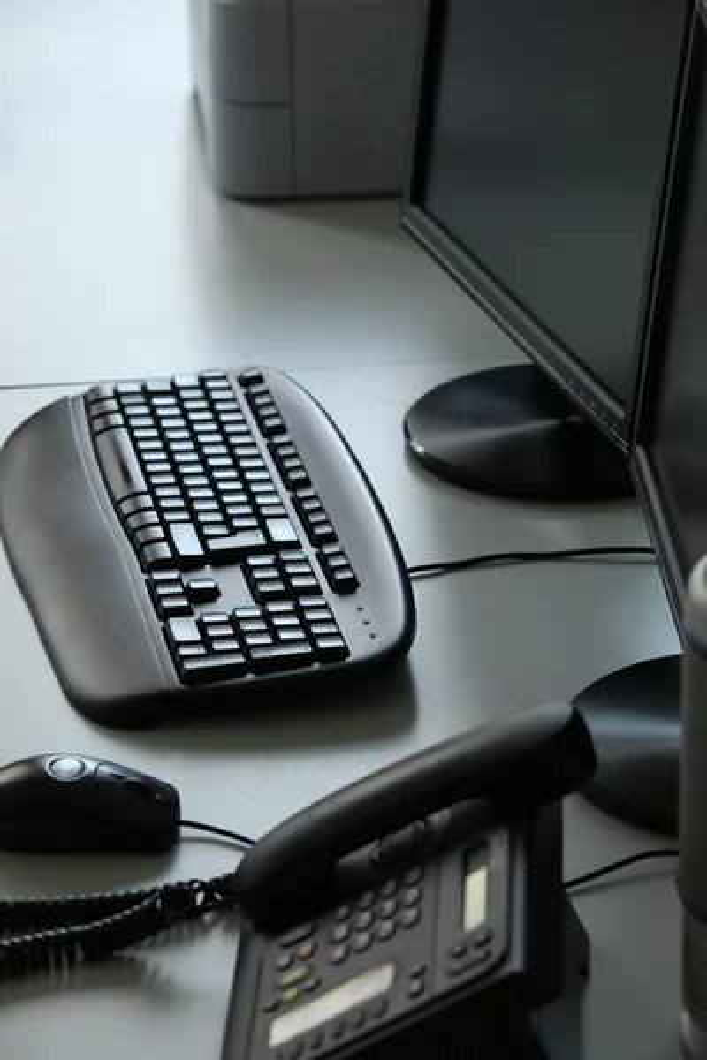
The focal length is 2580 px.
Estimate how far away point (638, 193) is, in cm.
191.8
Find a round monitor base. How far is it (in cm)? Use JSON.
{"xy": [515, 439], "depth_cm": 214.2}
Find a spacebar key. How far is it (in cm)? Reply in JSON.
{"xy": [119, 463], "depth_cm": 205.3}
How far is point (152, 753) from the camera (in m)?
1.783
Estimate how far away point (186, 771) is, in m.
1.769
